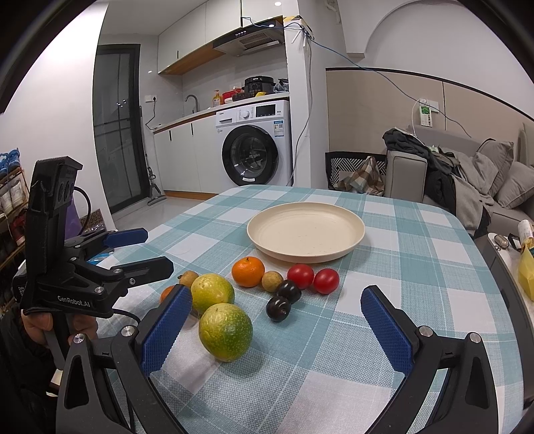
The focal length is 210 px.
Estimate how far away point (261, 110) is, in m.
1.208
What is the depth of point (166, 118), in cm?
202.2
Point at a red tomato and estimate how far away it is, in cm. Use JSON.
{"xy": [301, 273], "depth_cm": 22.7}
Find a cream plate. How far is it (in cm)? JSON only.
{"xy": [306, 232], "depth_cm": 35.4}
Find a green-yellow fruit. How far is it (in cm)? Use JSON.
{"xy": [225, 327], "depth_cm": 14.3}
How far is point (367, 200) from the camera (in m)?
0.493
